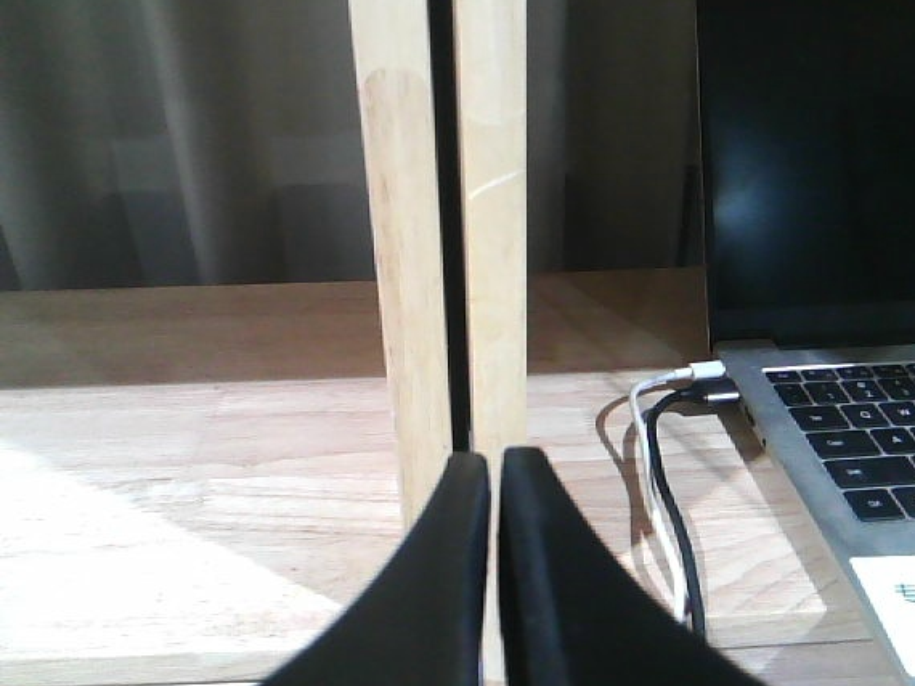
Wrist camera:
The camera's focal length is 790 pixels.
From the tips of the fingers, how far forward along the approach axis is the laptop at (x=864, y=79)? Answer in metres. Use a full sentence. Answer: The forward offset of the laptop at (x=864, y=79) from the gripper's fingertips along the gripper's axis is 0.342m.
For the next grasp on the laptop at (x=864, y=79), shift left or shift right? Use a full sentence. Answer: Relative to the gripper, the laptop at (x=864, y=79) is on the right.
